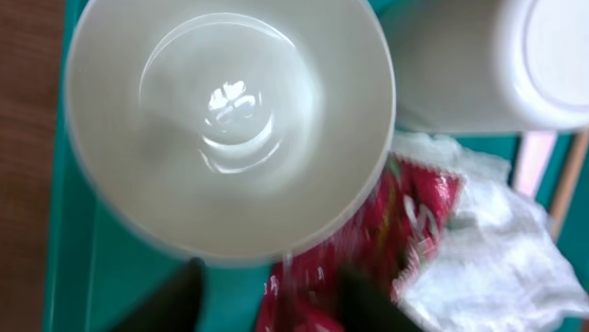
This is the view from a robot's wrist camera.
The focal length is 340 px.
### To center the white bowl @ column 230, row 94 on the gripper's axis, what sideways and vertical motion is required (centimeters)? Answer in JSON. Count right and up as positive.
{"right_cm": -1.8, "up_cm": 2.8}

### Measured only along the gripper's pointing direction, how far away from the fingertips is the white bowl (centimeters)? Answer in JSON.
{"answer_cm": 7.8}

### How far do the arm's fingertips sit from the teal tray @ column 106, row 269 (centimeters)? Answer in JSON.
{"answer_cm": 13.0}

